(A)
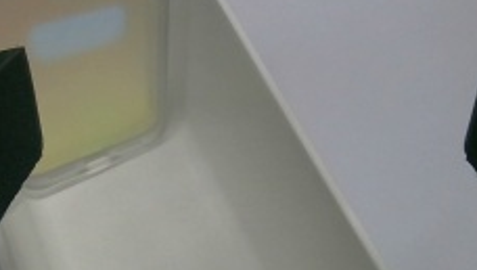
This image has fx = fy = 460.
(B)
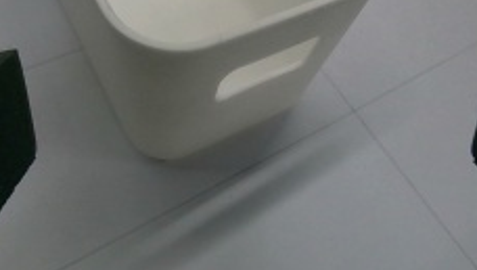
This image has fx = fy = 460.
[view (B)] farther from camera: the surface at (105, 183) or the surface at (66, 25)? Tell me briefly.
That would be the surface at (66, 25).
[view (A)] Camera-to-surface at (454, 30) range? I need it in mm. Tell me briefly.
Its depth is about 324 millimeters.
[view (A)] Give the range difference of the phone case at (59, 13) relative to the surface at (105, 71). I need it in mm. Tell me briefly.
Something like -42 millimeters.
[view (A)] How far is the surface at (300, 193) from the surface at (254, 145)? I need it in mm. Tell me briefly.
Looks like 29 millimeters.
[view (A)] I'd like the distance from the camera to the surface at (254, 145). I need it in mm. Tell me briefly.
182 millimeters from the camera.
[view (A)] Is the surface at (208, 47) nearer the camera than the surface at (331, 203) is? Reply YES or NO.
NO
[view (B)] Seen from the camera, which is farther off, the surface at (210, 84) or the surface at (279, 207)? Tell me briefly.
Farther: the surface at (279, 207)
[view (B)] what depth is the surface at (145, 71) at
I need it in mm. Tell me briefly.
Roughly 128 millimeters.
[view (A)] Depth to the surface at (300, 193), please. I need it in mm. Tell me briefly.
The depth is 164 millimeters.
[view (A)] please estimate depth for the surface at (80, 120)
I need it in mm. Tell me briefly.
About 224 millimeters from the camera.
